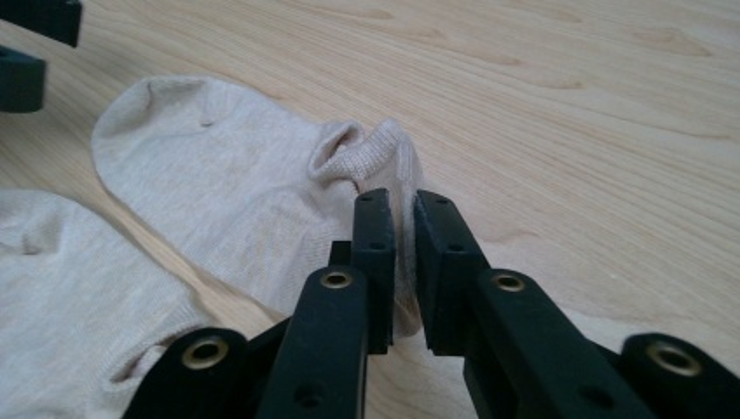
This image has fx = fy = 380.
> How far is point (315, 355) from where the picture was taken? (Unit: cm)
The range from the camera to point (315, 355) is 5.4 centimeters.
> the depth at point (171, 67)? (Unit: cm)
The depth of point (171, 67) is 21.4 centimeters.
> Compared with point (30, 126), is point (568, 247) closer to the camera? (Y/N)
Y.
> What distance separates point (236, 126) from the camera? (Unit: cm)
Along the camera's viewing axis, point (236, 126) is 17.4 centimeters out.
